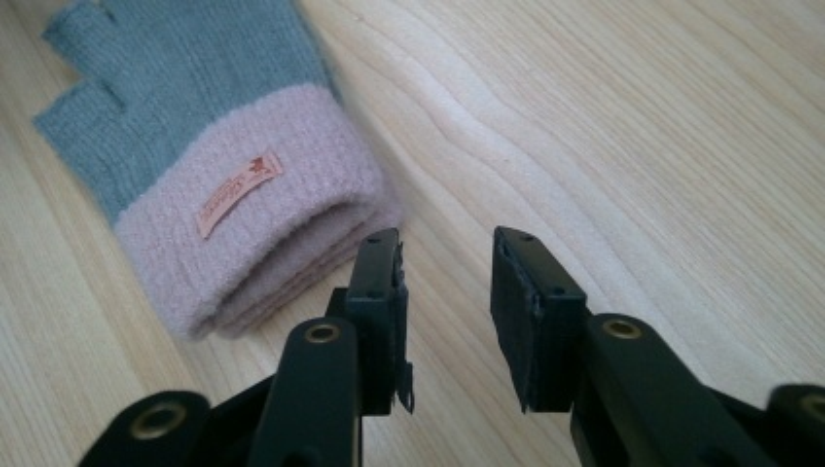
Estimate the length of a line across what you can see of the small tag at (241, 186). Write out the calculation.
Real size ≈ 3.0 cm
Edges: (198, 224), (275, 157)
Size in pixels = √((275 - 198)² + (224 - 157)²) = 102 px
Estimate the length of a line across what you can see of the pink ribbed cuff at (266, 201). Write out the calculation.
Real size ≈ 7.7 cm
Edges: (144, 288), (357, 137)
Size in pixels = √((357 - 144)² + (288 - 137)²) = 261 px
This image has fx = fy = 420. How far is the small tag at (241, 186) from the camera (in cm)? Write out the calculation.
Distance from the camera = focal length · real size / size in pixels = 420 · 3.0 / 102 = 12.4 cm
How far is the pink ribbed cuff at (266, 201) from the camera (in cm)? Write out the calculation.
Distance from the camera = focal length · real size / size in pixels = 420 · 7.7 / 261 = 12.4 cm
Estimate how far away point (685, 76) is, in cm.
16.9
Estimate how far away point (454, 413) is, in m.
0.142
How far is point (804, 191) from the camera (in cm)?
15.5
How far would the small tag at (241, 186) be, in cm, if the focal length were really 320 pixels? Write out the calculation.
Distance from the camera = focal length · real size / size in pixels = 320 · 3.0 / 102 = 9.4 cm
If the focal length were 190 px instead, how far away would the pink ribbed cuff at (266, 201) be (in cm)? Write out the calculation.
Distance from the camera = focal length · real size / size in pixels = 190 · 7.7 / 261 = 5.6 cm
